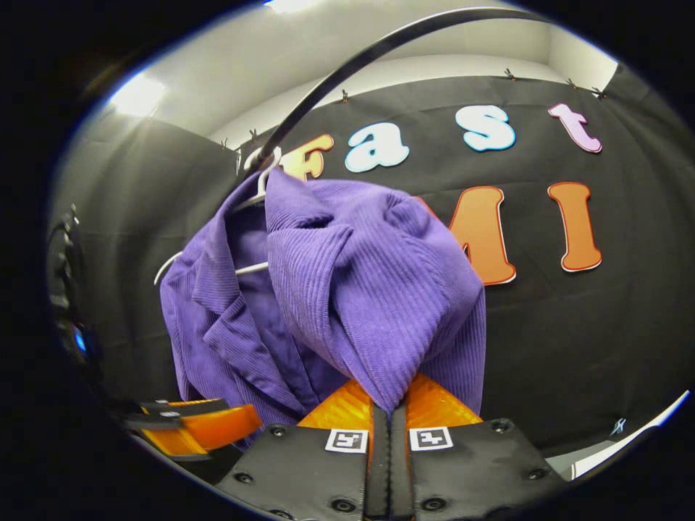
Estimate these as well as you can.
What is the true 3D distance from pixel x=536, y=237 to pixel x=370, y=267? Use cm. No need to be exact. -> approximately 67 centimeters
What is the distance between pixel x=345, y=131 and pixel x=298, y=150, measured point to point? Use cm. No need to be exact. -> approximately 24 centimeters
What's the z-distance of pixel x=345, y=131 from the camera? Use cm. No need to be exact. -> approximately 85 centimeters
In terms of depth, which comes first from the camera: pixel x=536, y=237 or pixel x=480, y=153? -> pixel x=536, y=237
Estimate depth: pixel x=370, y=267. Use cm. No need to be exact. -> approximately 11 centimeters
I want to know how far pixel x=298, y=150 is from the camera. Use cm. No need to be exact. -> approximately 95 centimeters
